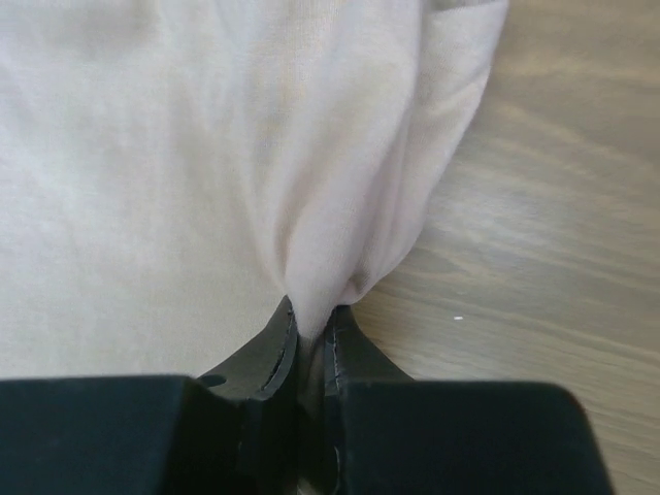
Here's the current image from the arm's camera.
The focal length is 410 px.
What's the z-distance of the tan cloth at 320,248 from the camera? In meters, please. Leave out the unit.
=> 0.143
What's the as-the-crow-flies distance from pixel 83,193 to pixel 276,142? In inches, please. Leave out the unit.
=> 3.4
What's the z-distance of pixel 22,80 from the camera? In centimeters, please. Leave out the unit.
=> 16.7
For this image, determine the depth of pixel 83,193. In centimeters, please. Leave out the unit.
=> 17.2
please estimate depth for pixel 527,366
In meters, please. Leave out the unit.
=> 0.169
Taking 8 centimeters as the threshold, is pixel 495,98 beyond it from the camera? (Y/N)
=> Y
